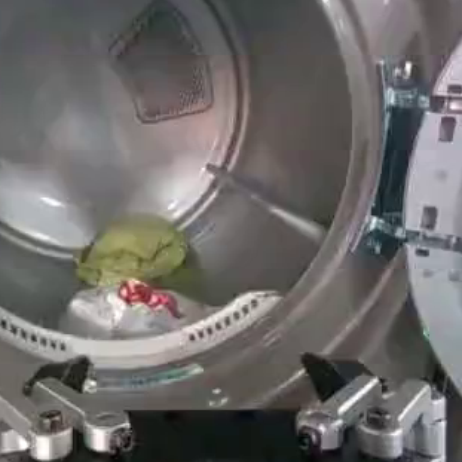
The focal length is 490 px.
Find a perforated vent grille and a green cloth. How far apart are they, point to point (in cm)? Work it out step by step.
Perforated vent grille: at (162, 66), depth: about 12.7 cm
Green cloth: at (140, 248), depth: about 11.7 cm
Gap across the image: about 4.7 cm
Depth gap = 12.7 - 11.7 = 1.0 cm
Distance = sqrt(gap across the image^2 + depth gap^2) = sqrt(4.7^2 + 1.0^2) = 4.8 cm
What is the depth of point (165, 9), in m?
0.124
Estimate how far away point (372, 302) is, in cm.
6.2
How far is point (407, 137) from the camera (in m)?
0.057
